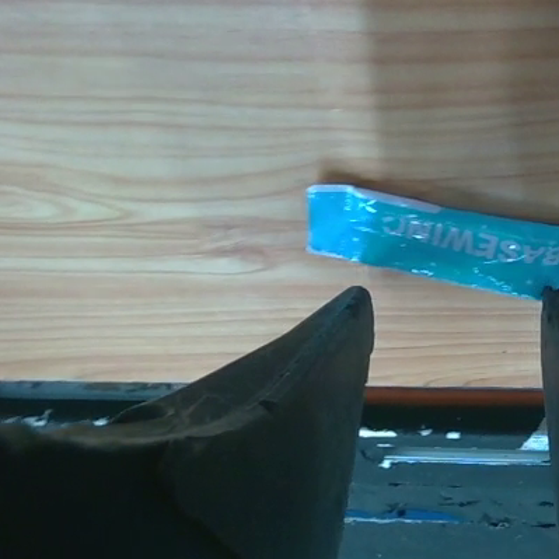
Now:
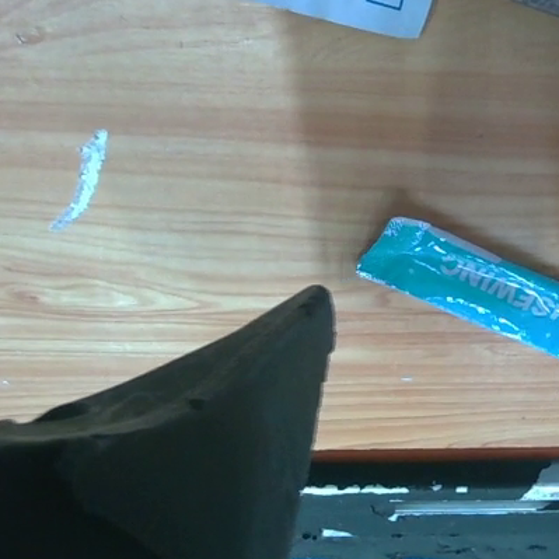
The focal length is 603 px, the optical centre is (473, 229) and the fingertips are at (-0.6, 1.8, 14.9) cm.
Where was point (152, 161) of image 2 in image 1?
[19, 36]
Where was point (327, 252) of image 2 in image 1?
[238, 146]
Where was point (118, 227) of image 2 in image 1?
[11, 121]
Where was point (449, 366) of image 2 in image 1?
[410, 289]
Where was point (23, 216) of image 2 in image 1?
out of view
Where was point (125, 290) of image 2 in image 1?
[42, 198]
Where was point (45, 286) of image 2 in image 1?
out of view
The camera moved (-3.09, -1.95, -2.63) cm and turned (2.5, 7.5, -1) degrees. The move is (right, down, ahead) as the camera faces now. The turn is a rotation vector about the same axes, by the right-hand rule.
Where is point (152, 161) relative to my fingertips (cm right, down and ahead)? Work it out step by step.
In image 1: (19, 36)
Lens distortion: small
Corrected for the turn = (19, 36) rotated by (-2.5, -7.5, 1) degrees = (-107, 34)
Shift in x = -107 - 152 = -259 px
Pixels from centre = -107 - 473 = -580 px
Depth = (focal length * move right - pixels from centre * move ahead) / shift = (603 * (-3.09) - (-580) * (-2.63)) / (-259) = (-1863.27 - 1525.4) / (-259) = -3388.67 / (-259) = 13.1 cm
Right of the camera = (x - centre x) * depth / focal length = (152 - 473) * 13.1 / 603 = -7.0 cm
Down from the camera = (y - centre y) * depth / focal length = (161 - 229) * 13.1 / 603 = -1.5 cm
From the fingertips = (right, down, depth) - fingertips = (-7.0, -1.5, 13.1) - (-0.6, 1.8, 14.9) = (-6.4, -3.3, -1.8) cm
Between the fingers? no
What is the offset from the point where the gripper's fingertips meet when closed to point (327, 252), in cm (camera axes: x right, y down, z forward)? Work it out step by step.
In image 1: (238, 146)
Lens distortion: small
Corrected for the turn = (238, 146) rotated by (-2.5, -7.5, 1) degrees = (145, 163)
Shift in x = 145 - 327 = -182 px
Pixels from centre = 145 - 473 = -328 px
Depth = (focal length * move right - pixels from centre * move ahead) / shift = (603 * (-3.09) - (-328) * (-2.63)) / (-182) = (-1863.27 - 862.64) / (-182) = -2725.91 / (-182) = 15.0 cm
Right of the camera = (x - centre x) * depth / focal length = (327 - 473) * 15.0 / 603 = -3.6 cm
Down from the camera = (y - centre y) * depth / focal length = (252 - 229) * 15.0 / 603 = 0.6 cm
From the fingertips = (right, down, depth) - fingertips = (-3.6, 0.6, 15.0) - (-0.6, 1.8, 14.9) = (-3.0, -1.2, 0.1) cm
Between the fingers? maybe
